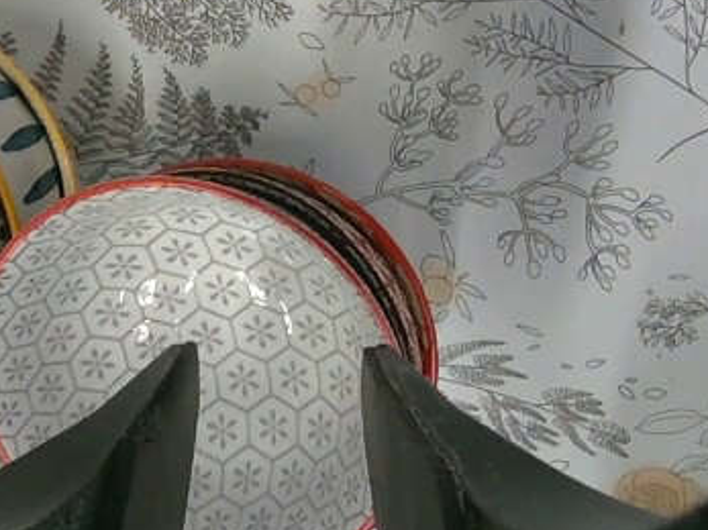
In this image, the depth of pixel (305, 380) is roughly 0.241 metres.
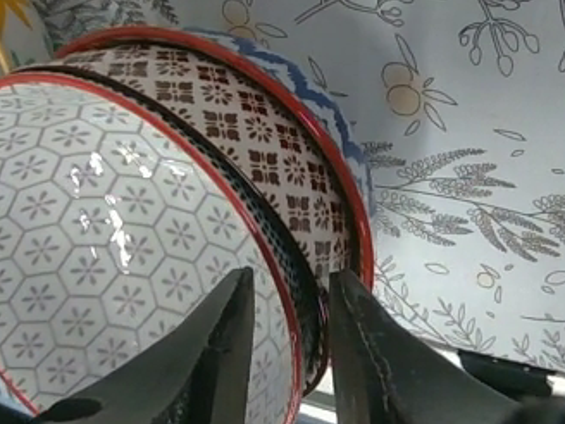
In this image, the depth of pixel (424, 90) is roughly 0.203 metres.
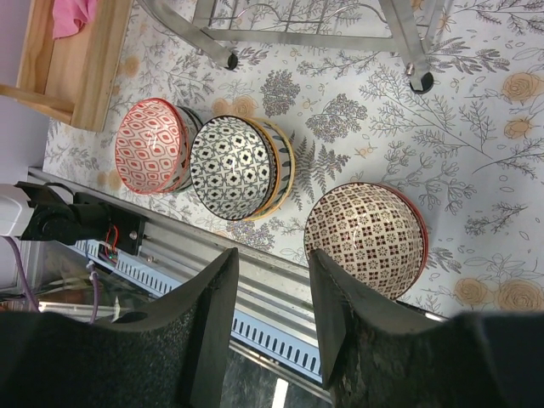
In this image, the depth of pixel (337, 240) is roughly 0.314 metres.
